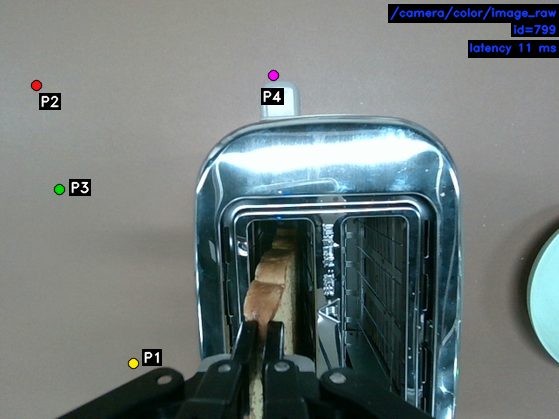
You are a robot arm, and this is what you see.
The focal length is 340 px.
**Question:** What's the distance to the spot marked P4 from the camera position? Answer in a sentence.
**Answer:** Along the camera's viewing axis, the spot marked P4 is 35.1 cm out.

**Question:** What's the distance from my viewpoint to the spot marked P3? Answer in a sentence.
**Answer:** The distance from the camera to the spot marked P3 is 36.8 cm.

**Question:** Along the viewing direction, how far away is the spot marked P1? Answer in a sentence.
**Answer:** The spot marked P1 is at a depth of 39.1 cm.

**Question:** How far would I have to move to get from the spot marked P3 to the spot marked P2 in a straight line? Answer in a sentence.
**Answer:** Between the spot marked P3 and the spot marked P2, the distance is 11.1 cm.

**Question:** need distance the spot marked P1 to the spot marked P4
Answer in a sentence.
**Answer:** The actual distance between the spot marked P1 and the spot marked P4 is close to 36.2 cm.

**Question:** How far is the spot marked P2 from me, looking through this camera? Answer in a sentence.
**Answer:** The spot marked P2 is at a depth of 35.5 cm.

